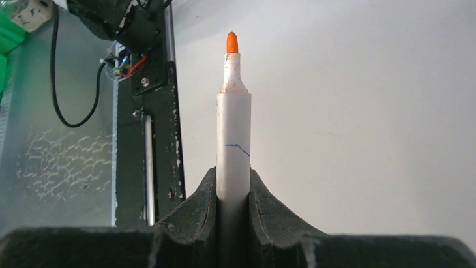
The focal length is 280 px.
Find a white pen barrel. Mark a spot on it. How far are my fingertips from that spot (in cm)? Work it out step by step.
Where the fingertips would meet: at (233, 175), depth: about 14.9 cm
White pen barrel: at (233, 102), depth: about 9.5 cm
Ahead = object depth - fingertip depth = 9.5 - 14.9 = -5.4 cm
Right of the fingertips: about 0.0 cm
Down from the fingertips: about -3.1 cm
Straight-line distance = sqrt(ahead^2 + right^2 + down^2) = sqrt((-5.4)^2 + 0.0^2 + (-3.1)^2) = 6.2 cm
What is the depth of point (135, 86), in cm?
47.1
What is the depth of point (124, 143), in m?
0.450
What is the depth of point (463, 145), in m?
0.262
